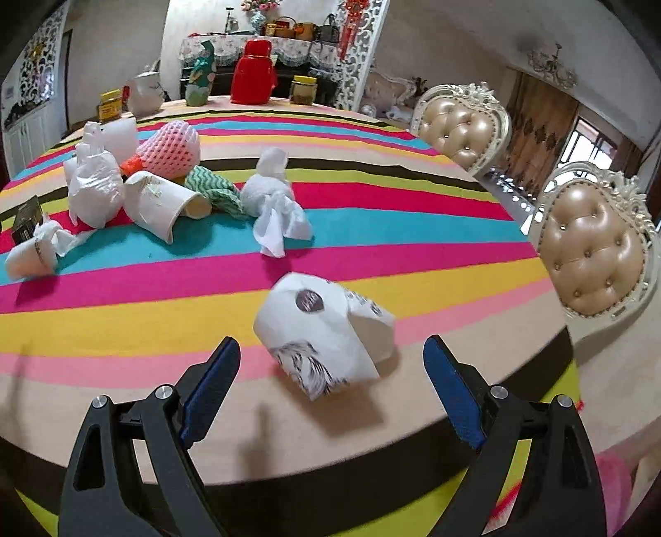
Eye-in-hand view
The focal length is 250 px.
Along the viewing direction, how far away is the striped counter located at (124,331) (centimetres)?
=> Around 13.1 centimetres.
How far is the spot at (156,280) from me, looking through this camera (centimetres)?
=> About 16.7 centimetres from the camera.
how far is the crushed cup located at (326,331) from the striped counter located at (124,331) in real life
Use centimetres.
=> It's about 14.4 centimetres.
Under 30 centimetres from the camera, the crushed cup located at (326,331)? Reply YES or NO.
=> YES
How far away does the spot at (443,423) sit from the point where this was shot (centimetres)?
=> 13.8 centimetres, roughly.
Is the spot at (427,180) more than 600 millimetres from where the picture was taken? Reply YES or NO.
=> NO
